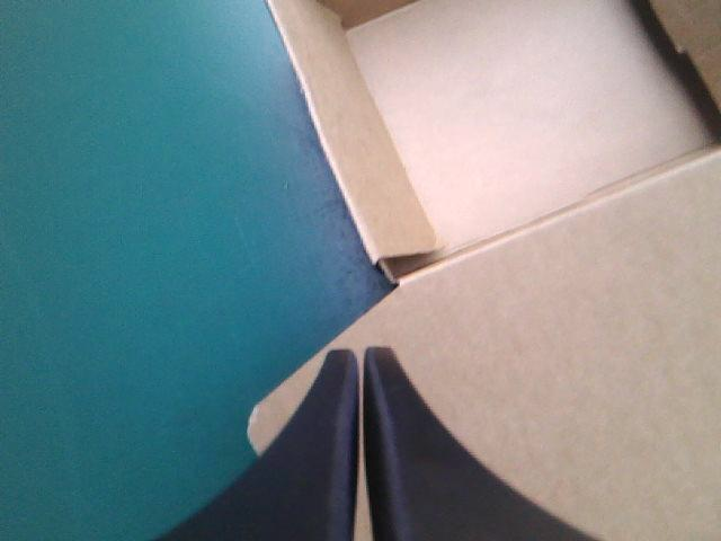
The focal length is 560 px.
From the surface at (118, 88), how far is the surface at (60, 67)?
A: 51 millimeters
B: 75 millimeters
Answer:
A
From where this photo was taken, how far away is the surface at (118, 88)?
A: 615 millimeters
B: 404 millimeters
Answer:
B
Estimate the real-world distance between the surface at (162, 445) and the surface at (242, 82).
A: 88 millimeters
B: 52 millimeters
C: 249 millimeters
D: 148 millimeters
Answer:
C
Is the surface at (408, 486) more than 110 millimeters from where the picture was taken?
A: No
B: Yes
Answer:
A
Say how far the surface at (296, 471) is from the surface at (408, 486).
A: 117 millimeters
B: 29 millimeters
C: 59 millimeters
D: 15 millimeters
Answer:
D
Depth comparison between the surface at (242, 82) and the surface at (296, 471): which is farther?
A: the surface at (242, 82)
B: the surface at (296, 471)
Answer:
A
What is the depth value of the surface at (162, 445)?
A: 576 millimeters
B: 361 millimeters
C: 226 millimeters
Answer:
B
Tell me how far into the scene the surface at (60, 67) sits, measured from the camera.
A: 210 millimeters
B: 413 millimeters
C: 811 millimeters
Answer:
B
